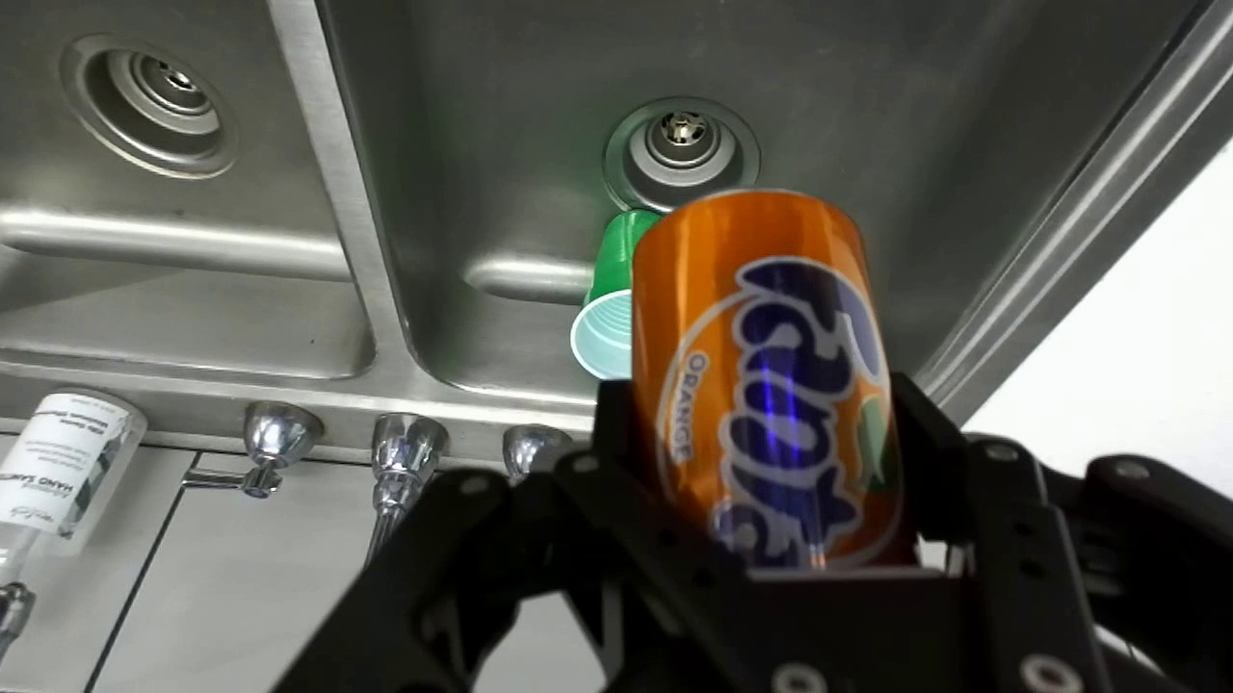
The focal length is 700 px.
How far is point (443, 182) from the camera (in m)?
0.50
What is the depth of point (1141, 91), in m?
0.31
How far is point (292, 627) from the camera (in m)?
0.55
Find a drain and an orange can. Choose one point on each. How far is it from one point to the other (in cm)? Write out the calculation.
Drain: pixel (681, 148), depth ≈ 54.4 cm
Orange can: pixel (761, 374), depth ≈ 13.1 cm
Offset in the image plane ≈ 15.5 cm
Depth offset = 54.4 - 13.1 = 41.3 cm
Straight-line distance = √(offset in the image plane² + depth offset²) = √(15.5² + 41.3²) = 44.1 cm
